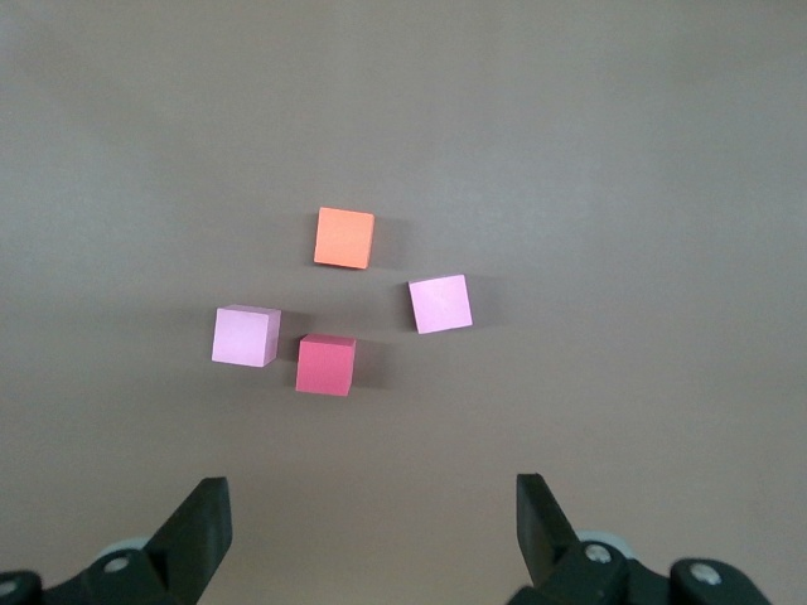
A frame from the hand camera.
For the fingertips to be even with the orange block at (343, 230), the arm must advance 39.4 cm.
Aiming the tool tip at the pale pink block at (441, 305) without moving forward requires 5.4 cm right and 1.3 cm up.
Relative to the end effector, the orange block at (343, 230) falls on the left.
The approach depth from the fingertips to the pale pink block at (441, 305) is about 39.2 cm.
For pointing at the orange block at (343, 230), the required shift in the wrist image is up.
